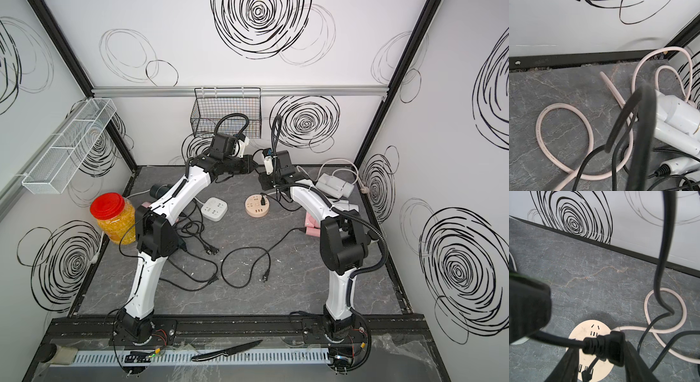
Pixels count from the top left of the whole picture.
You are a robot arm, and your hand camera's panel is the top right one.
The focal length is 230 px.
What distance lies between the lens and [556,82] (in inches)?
15.78

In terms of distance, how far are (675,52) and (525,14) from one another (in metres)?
0.435

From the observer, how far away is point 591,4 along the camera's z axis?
0.394 metres

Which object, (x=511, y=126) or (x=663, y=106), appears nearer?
(x=511, y=126)

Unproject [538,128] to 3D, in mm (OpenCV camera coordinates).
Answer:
(-98, 49, 339)

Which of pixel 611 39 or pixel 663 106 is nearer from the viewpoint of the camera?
pixel 663 106

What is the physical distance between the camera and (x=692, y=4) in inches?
20.97

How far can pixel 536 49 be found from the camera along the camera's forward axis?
1.375 ft

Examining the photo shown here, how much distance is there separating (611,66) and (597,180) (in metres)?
0.232

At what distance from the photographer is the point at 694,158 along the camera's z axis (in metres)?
0.450

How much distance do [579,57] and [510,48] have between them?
0.137m

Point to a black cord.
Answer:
(614, 179)

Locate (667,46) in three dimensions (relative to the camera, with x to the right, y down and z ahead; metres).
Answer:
(0.177, -0.123, 0.656)

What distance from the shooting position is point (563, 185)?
0.312m

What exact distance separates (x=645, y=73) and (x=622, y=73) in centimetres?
7.0

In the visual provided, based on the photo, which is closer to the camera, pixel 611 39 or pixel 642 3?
pixel 642 3

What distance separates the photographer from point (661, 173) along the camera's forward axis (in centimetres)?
40.7

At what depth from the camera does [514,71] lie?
0.388m
